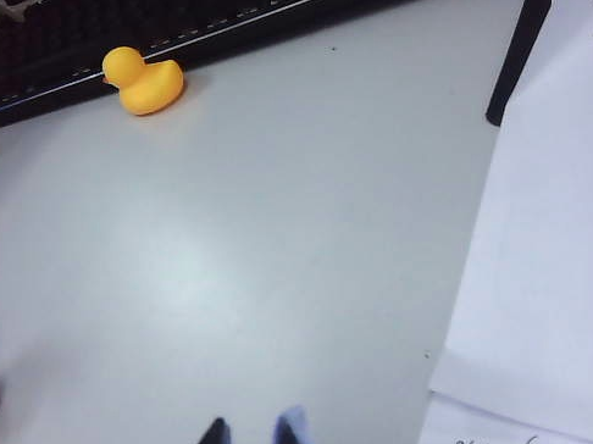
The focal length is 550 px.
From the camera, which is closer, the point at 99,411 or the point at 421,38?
the point at 99,411

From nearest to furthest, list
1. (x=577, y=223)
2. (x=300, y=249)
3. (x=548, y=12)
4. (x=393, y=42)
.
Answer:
(x=577, y=223) < (x=300, y=249) < (x=548, y=12) < (x=393, y=42)

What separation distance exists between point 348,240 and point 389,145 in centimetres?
6.1

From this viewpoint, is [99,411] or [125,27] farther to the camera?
[125,27]

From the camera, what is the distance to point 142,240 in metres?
0.29

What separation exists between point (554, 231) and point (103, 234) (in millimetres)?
228

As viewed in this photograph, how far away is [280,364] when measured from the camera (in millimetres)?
215

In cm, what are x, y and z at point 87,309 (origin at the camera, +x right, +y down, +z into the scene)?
(-10.2, 4.3, 27.4)

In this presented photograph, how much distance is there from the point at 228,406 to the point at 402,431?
0.217 ft

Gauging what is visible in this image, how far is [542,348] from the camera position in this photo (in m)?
0.18

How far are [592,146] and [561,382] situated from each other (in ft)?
0.35

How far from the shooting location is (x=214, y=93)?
0.37 meters

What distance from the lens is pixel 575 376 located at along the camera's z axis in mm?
174

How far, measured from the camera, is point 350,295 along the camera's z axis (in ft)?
0.73

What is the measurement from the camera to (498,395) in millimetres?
178

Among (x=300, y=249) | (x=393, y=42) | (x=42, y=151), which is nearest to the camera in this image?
(x=300, y=249)

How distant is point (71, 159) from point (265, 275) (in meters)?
0.20

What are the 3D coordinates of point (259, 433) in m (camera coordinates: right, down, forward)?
(-0.013, 0.075, 0.199)

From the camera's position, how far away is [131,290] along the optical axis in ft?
0.89

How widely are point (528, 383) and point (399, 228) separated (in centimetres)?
8.3

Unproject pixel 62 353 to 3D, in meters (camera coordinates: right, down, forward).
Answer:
(-0.108, 0.061, 0.260)

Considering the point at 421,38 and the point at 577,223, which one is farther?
the point at 421,38

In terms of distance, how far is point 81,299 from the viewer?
11.04 inches
